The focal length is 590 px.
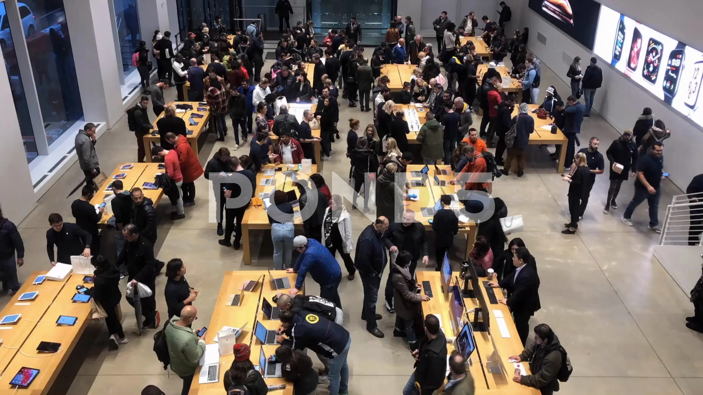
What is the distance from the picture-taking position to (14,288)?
7.98m

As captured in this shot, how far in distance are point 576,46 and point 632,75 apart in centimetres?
349

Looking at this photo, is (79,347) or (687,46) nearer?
(79,347)

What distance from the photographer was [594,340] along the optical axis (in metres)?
7.46

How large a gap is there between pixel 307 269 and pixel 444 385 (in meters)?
2.12

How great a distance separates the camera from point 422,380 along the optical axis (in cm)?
548

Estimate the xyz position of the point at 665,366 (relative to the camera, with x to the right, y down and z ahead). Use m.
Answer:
(3.76, 2.03, 7.07)

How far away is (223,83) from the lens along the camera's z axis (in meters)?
12.7

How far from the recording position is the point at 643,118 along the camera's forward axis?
11.0 m

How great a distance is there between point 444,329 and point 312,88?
896 centimetres

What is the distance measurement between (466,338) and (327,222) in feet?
9.73

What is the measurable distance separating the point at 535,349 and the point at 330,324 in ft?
6.59

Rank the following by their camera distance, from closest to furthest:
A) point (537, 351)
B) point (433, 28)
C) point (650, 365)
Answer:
point (537, 351)
point (650, 365)
point (433, 28)

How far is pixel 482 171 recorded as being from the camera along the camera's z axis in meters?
9.31

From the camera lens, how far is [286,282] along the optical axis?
23.1ft

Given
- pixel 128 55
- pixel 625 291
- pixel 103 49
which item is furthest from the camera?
pixel 128 55

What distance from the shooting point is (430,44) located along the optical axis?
17219 millimetres

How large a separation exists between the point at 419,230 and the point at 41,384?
14.7 ft

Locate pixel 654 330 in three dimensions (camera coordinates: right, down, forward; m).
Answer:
(3.93, 1.72, 7.64)

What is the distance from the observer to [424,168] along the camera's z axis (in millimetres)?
9758

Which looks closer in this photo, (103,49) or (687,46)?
(687,46)

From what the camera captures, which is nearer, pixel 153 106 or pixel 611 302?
pixel 611 302

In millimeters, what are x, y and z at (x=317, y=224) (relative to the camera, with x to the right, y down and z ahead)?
(-472, 367, 8117)
